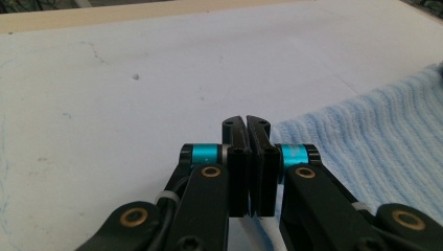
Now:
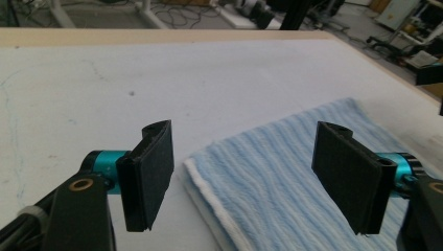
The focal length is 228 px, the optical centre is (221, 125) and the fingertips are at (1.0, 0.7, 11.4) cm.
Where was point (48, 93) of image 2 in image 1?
[42, 83]
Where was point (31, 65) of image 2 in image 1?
[25, 52]
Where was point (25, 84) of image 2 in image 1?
[17, 74]
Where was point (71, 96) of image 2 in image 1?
[67, 85]
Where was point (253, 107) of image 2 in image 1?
[282, 84]
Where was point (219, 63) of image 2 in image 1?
[239, 33]
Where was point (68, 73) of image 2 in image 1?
[65, 59]
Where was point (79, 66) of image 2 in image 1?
[78, 49]
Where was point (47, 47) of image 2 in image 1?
[43, 31]
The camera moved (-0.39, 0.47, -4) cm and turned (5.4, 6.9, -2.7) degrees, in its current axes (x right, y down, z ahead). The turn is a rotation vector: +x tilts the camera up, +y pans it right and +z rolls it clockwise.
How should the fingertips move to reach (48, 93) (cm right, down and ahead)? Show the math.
In image 1: (42, 83)
Lens distortion: small
With the camera's turn undone = (42, 83) rotated by (-5.4, -6.9, 2.7) degrees = (-2, 92)
Parallax in x = -2 - 48 = -50 px
Pixels from centre = -2 - 221 = -223 px
Depth = (focal length * move right - pixels from centre * move ahead) / parallax = (228 * (-0.39) - (-223) * (-4)) / (-50) = (-88.92 - 892) / (-50) = -980.92 / (-50) = 19.6 cm
Right of the camera ≈ -15.1 cm
Down from the camera ≈ -2.8 cm
From the fingertips = (right, down, depth) - fingertips = (-15.1, -2.8, 19.6) - (1.0, 0.7, 11.4) = (-16.1, -3.5, 8.2) cm
Between the fingers? no
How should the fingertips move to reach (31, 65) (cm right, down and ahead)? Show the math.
In image 1: (25, 52)
Lens distortion: small
With the camera's turn undone = (25, 52) rotated by (-5.4, -6.9, 2.7) degrees = (-18, 57)
Parallax in x = -18 - 31 = -49 px
Pixels from centre = -18 - 221 = -239 px
Depth = (focal length * move right - pixels from centre * move ahead) / parallax = (228 * (-0.39) - (-239) * (-4)) / (-49) = (-88.92 - 956) / (-49) = -1044.92 / (-49) = 21.3 cm
Right of the camera ≈ -18.0 cm
Down from the camera ≈ -5.7 cm
From the fingertips = (right, down, depth) - fingertips = (-18.0, -5.7, 21.3) - (1.0, 0.7, 11.4) = (-19.0, -6.4, 9.9) cm
Between the fingers? no
